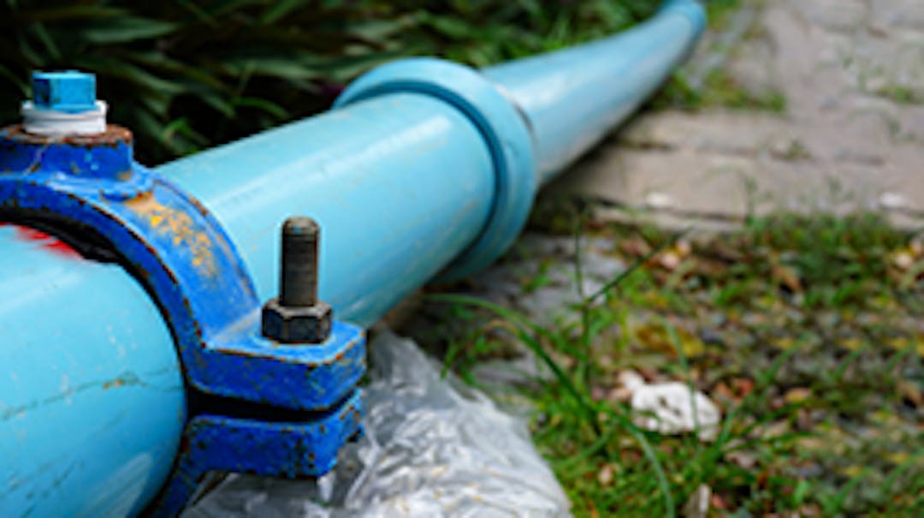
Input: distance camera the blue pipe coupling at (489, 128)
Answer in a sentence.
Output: The distance from the camera to the blue pipe coupling at (489, 128) is 72.8 centimeters.
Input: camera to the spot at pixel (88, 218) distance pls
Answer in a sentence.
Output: The distance from the camera to the spot at pixel (88, 218) is 44.8 centimeters.
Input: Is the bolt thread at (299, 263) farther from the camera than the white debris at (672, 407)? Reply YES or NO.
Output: NO
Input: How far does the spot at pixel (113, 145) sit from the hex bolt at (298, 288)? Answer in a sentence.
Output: The distance separating the hex bolt at (298, 288) and the spot at pixel (113, 145) is roughly 7.6 centimeters.
